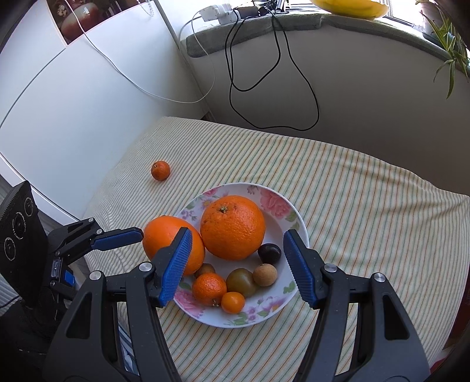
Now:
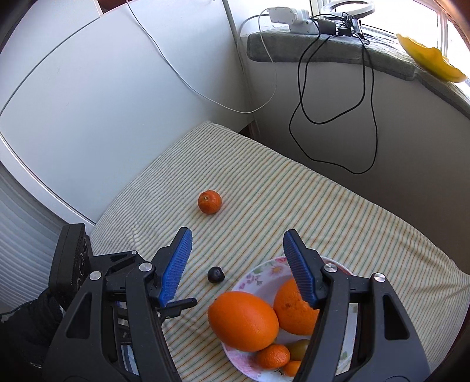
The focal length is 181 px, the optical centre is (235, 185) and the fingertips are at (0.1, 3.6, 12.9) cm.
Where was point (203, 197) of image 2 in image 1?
[153, 166]
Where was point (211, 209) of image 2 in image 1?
[160, 174]
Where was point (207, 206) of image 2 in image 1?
[157, 173]
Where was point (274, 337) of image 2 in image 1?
[202, 260]
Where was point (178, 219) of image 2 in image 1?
[139, 191]
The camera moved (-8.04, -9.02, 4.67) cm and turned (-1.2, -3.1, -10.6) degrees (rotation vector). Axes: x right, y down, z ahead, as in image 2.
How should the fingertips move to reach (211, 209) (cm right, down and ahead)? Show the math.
Match in image 1: (160, 174)
Lens distortion: small
With the camera's turn undone = (160, 174) rotated by (1.2, 3.1, 10.6) degrees = (175, 158)
Disparity in y = 158 − 209 = -51 px
Pixels from centre = 158 − 185 = -27 px
Depth = (focal length × move down − pixels from centre × move ahead) ÷ disparity = (181 × (-9.02) − (-27) × 4.67) ÷ (-51) = (-1632.62 − (-126.09)) ÷ (-51) = -1506.53 ÷ (-51) = 29.5 cm
Right of the camera ≈ -4.1 cm
Down from the camera ≈ 3.9 cm
Offset = (right, down, depth) − fingertips = (-4.1, 3.9, 29.5) − (0.1, 3.6, 12.9) = (-4.2, 0.3, 16.6) cm
Would the fingertips close on that exact spot? no
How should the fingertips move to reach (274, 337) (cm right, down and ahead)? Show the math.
Match in image 1: (202, 260)
Lens distortion: too large to triangulate
Depth by eye ≈ 12.5 cm
Right of the camera ≈ 3.8 cm
Down from the camera ≈ 14.7 cm
Offset = (right, down, depth) − fingertips = (3.8, 14.7, 12.5) − (0.1, 3.6, 12.9) = (3.7, 11.1, -0.4) cm
Would the fingertips close on that exact spot? no
